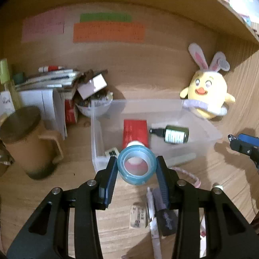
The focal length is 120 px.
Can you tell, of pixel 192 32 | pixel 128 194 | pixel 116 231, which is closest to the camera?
pixel 116 231

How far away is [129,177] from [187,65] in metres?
0.450

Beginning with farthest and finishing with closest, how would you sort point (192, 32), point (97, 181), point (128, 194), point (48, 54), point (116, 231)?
point (192, 32) > point (48, 54) > point (128, 194) > point (116, 231) > point (97, 181)

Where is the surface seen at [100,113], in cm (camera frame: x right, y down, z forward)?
(-7.1, -3.9, 28.6)

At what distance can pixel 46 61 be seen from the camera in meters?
0.256

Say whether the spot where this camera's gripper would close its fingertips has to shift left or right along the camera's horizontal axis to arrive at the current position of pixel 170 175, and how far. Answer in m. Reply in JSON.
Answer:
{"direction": "right", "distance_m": 0.023}

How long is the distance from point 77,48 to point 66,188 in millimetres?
345

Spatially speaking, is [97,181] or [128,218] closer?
[97,181]

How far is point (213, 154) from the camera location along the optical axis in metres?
0.265

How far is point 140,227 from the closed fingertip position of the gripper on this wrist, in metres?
0.108

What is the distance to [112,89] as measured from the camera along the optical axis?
1.250 ft

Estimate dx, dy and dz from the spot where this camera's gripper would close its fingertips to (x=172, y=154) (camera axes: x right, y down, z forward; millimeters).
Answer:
(64, 9, 65)

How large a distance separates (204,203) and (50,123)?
0.268 m

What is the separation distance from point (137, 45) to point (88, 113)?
245 millimetres

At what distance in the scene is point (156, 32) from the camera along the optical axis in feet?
0.933

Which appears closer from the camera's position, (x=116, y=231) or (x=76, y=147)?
(x=116, y=231)

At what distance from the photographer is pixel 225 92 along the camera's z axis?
0.996ft

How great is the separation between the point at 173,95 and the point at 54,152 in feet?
1.465

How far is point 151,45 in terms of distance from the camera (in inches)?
12.33

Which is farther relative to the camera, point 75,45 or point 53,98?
point 75,45

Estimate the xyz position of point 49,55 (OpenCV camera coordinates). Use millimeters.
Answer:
(-236, -210, 250)

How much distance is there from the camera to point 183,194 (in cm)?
6.2

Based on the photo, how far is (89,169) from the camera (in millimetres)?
220

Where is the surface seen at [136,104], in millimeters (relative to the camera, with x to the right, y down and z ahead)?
(17, -61, 294)

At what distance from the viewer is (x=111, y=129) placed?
0.311m

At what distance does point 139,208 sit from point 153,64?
1.298 feet

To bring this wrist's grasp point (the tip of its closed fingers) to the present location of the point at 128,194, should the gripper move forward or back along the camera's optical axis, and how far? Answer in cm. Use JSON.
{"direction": "forward", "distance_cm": 5.6}
